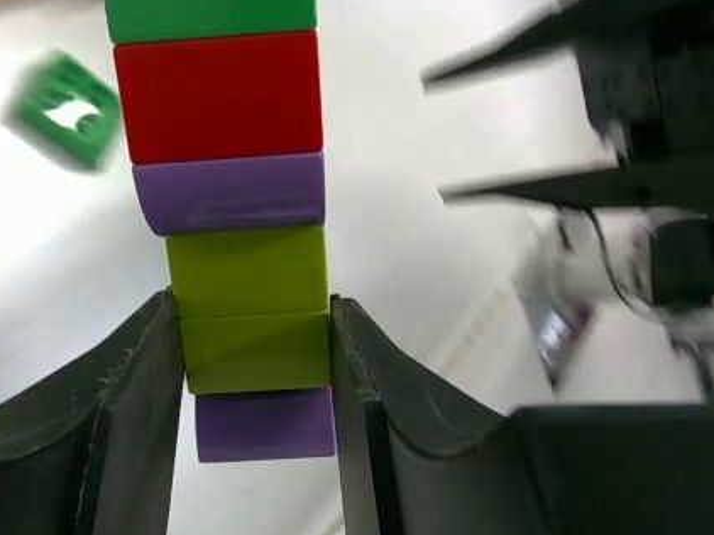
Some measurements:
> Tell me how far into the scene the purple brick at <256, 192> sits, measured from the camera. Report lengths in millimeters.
The depth of the purple brick at <256, 192> is 112 millimeters.
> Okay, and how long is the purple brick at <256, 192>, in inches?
The true length of the purple brick at <256, 192>, not its pixel size, is 1.2 inches.
